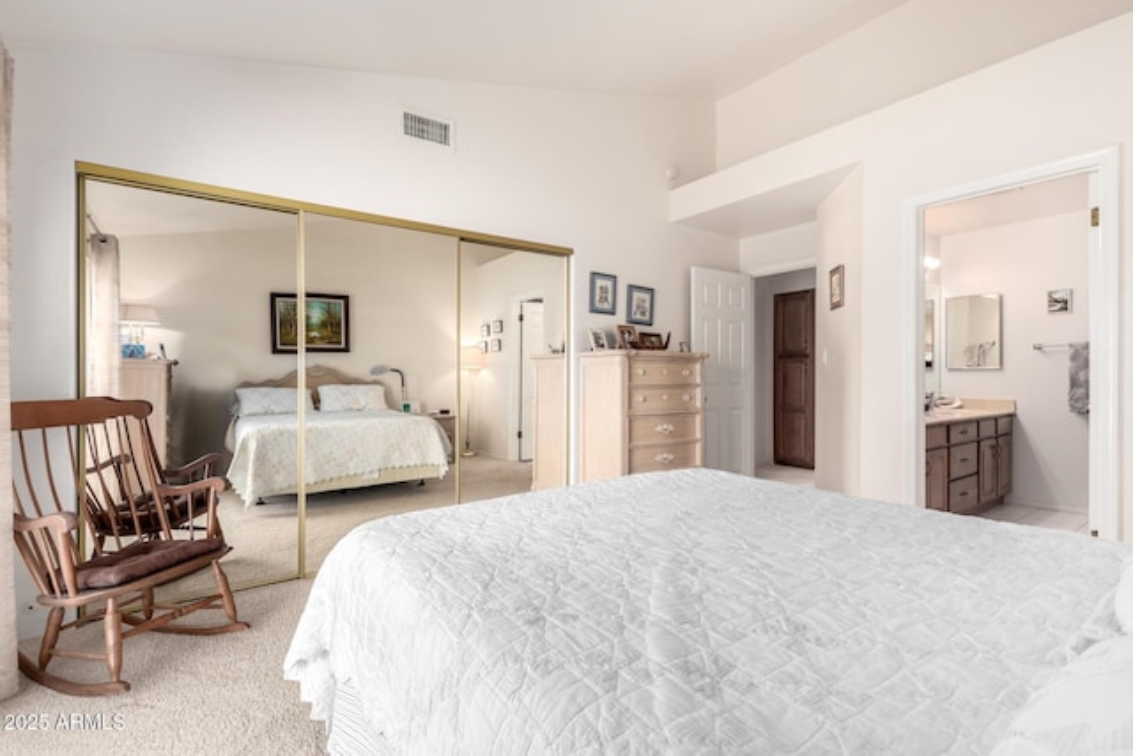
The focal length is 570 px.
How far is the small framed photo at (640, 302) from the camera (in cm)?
453.5
